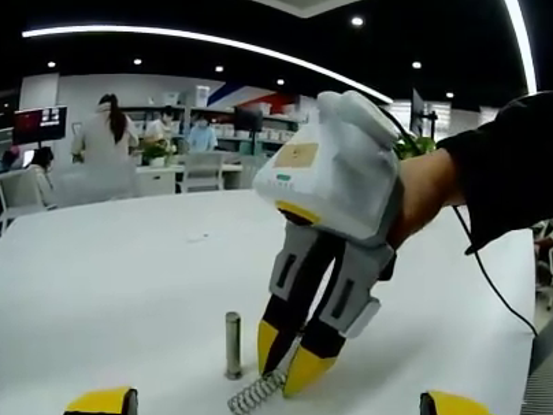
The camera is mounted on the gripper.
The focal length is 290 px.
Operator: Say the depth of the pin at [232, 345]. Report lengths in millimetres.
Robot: About 199 millimetres.
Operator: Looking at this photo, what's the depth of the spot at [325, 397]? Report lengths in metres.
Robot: About 0.18 metres.
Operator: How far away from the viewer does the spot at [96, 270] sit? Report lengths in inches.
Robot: About 15 inches.
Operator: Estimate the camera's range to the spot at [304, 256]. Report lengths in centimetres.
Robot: About 21 centimetres.
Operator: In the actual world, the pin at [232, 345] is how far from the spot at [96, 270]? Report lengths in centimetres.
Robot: About 31 centimetres.
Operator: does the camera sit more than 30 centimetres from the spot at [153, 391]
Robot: No.
